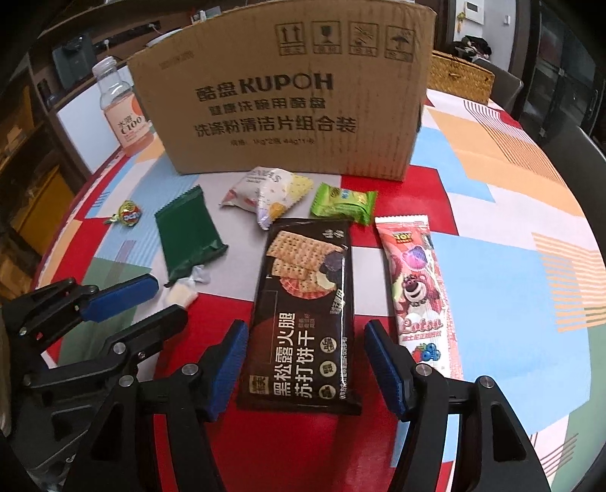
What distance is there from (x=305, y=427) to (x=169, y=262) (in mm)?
140

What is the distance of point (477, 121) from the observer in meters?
0.269

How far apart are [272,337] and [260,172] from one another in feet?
0.379

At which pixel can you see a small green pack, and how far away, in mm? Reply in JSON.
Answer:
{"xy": [342, 202], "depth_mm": 159}

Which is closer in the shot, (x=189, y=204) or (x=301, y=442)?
(x=301, y=442)

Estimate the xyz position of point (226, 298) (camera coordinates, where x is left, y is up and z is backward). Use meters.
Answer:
(0.051, -0.024, -0.143)

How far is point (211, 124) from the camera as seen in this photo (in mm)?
158

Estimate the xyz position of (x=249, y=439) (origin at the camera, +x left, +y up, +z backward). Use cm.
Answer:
(3.1, -9.7, -9.7)

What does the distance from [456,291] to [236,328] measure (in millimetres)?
135

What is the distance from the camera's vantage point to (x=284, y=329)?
0.113 meters

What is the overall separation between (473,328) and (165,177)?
32.7 cm

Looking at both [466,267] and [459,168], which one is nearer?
[466,267]

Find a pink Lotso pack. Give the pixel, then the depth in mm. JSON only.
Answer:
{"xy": [416, 287], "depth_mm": 122}

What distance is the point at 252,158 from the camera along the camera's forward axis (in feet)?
0.620

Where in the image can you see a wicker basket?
[459,76]

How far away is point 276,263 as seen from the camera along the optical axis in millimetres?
135

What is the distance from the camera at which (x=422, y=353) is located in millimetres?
103

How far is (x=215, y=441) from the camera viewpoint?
9.6 cm

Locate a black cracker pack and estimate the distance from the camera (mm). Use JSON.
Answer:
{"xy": [306, 302], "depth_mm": 120}

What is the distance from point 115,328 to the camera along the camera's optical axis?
134 millimetres

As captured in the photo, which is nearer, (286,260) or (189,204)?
(286,260)
